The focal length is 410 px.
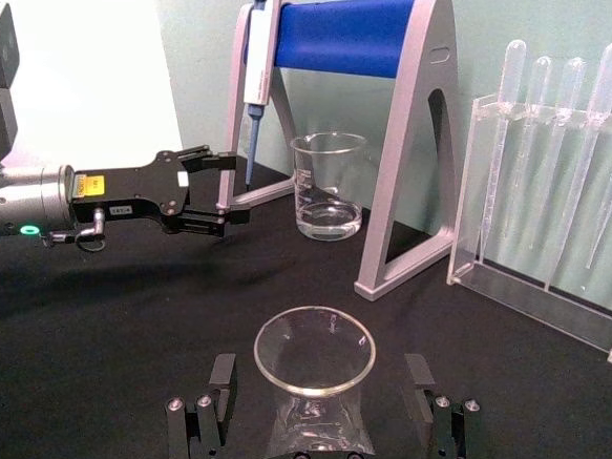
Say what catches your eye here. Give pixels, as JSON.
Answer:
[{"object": "glass", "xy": [314, 352]}]

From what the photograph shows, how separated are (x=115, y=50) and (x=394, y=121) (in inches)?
31.69

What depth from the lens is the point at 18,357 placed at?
13.93 inches

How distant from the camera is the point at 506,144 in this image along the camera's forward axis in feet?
1.262

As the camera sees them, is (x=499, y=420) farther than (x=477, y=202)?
No

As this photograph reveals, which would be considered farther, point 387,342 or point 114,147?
point 114,147

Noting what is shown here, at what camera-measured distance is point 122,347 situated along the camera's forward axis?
36.2cm

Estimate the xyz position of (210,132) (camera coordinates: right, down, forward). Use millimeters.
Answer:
(-217, -219, 939)

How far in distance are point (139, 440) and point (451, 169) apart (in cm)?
37.7

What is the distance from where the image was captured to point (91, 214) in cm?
34.8

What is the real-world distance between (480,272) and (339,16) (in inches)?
11.76

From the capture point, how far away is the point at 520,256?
0.436 m

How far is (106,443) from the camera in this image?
0.915 ft

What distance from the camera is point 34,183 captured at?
1.068ft

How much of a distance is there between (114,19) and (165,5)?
114 mm

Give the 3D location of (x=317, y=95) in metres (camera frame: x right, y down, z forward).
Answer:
(0.017, -0.198, 0.611)

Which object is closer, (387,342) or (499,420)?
(499,420)

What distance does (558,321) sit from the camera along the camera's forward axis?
0.368 m
